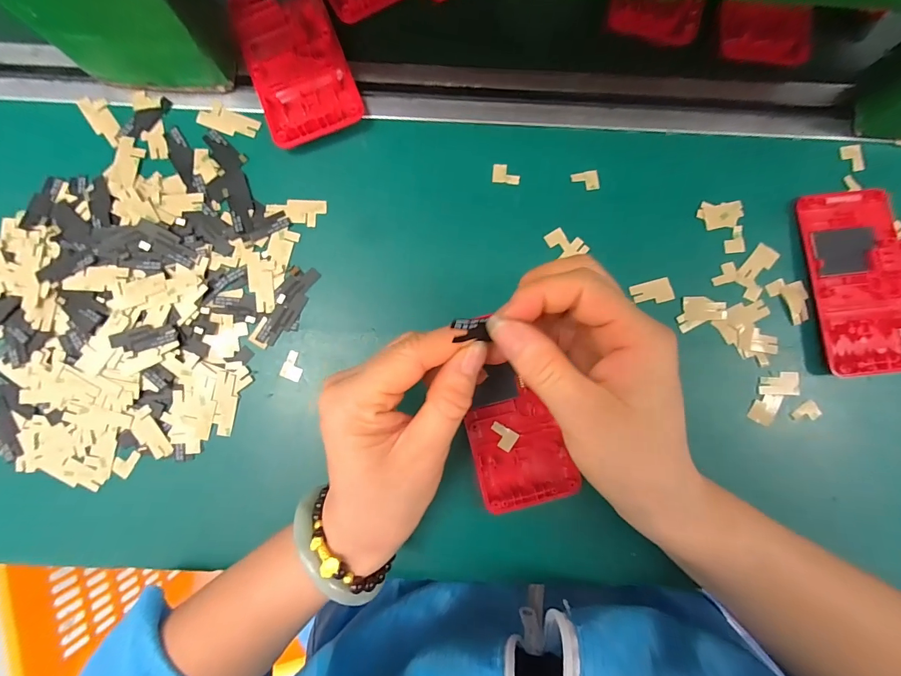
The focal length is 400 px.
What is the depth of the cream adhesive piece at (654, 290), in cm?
26.6
